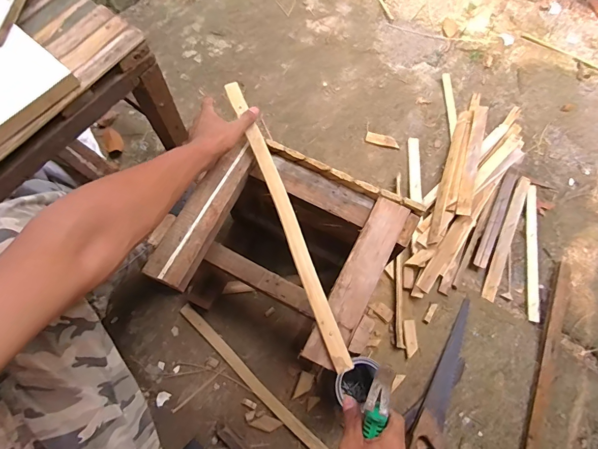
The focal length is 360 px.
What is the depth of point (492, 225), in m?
0.993
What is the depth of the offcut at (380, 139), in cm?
105.9
